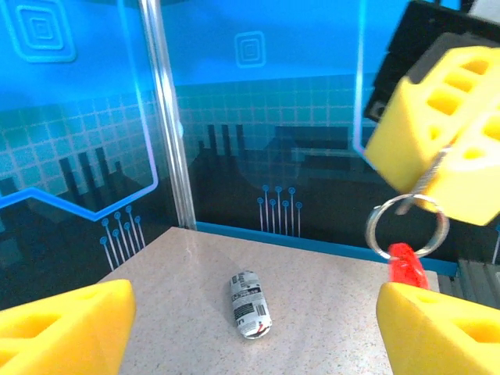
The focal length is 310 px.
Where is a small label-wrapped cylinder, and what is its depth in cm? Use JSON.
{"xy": [250, 303], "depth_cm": 54.5}
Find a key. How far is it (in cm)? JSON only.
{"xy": [434, 170], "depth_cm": 8.7}
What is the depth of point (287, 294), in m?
0.613
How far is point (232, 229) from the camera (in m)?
0.912
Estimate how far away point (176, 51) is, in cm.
78.4
